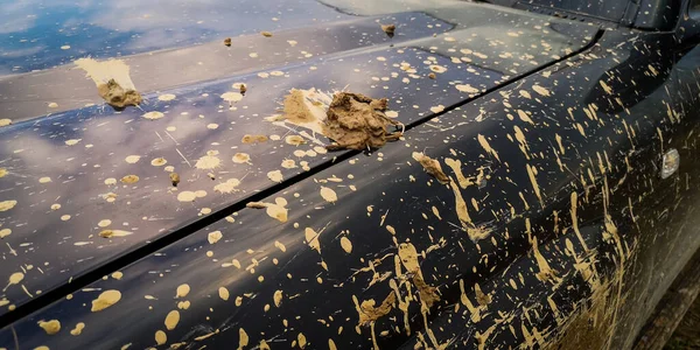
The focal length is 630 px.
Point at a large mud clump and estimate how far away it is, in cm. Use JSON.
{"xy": [358, 123], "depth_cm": 73.3}
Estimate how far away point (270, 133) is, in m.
0.71
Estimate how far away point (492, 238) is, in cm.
72.7
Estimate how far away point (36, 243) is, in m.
0.56
